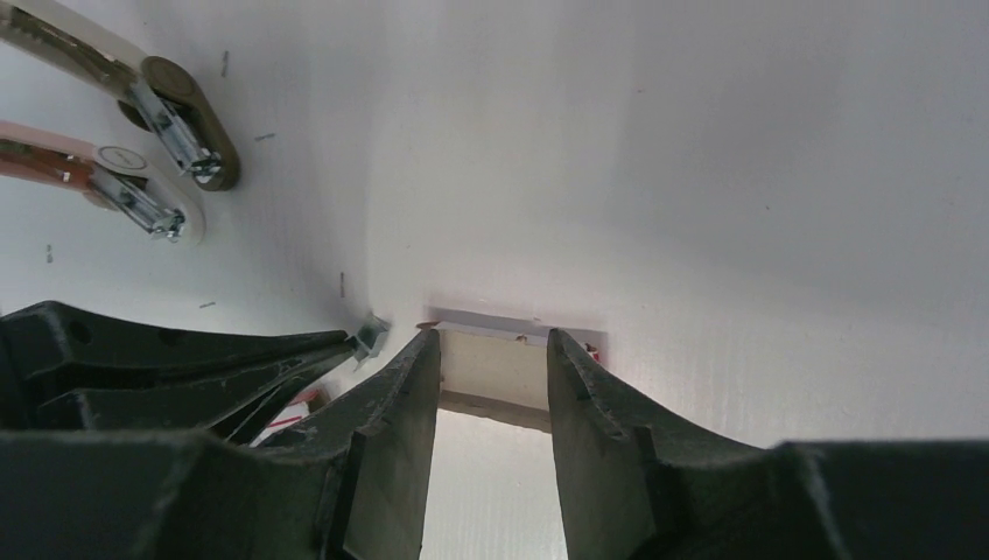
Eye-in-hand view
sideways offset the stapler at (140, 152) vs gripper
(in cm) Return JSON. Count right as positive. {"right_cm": -19.6}
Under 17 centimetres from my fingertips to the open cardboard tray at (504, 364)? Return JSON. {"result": true}
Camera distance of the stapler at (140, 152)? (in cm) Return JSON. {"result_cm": 27.5}
